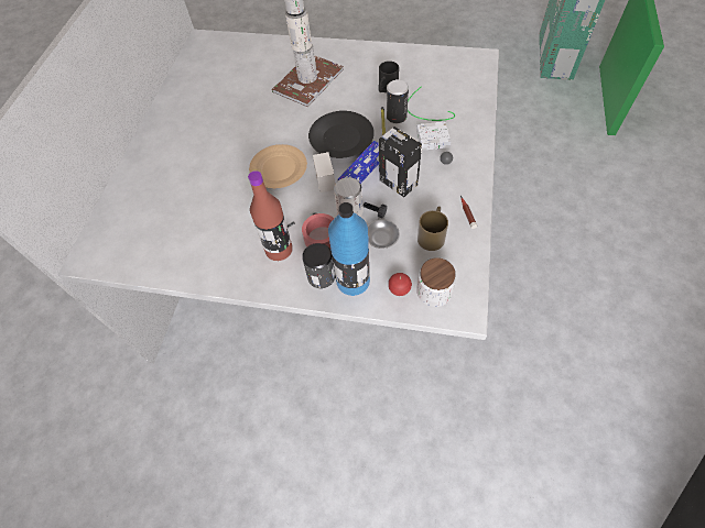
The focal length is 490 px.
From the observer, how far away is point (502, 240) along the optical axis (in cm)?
213.1

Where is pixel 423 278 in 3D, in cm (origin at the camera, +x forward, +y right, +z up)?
(116.9, 16.8, -3.5)

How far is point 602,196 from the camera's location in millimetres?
2225

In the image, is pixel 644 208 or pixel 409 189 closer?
pixel 409 189

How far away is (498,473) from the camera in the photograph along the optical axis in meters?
1.658

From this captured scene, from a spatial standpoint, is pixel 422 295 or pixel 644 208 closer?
pixel 422 295

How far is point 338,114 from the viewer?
1.589 meters

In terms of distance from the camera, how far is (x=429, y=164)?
148.3 centimetres

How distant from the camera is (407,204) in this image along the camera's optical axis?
1.411m

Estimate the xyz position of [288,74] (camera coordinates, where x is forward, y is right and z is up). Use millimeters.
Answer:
(1709, -222, 656)

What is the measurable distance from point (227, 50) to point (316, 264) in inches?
42.11

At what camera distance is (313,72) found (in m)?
1.647

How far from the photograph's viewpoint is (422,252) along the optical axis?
4.349ft

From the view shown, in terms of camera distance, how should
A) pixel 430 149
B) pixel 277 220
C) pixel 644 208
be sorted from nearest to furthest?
pixel 277 220 → pixel 430 149 → pixel 644 208

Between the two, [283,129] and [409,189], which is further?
[283,129]

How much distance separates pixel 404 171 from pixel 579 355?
1.064m

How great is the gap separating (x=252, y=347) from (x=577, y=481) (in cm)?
123.7

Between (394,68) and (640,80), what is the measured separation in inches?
47.93

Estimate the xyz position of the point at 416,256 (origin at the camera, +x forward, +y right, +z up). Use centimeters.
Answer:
(131.9, 17.2, 1.9)

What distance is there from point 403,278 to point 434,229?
0.691 feet

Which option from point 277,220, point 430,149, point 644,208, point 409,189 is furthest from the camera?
point 644,208

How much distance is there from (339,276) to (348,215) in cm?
22.6

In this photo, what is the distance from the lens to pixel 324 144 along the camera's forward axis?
1.540 m
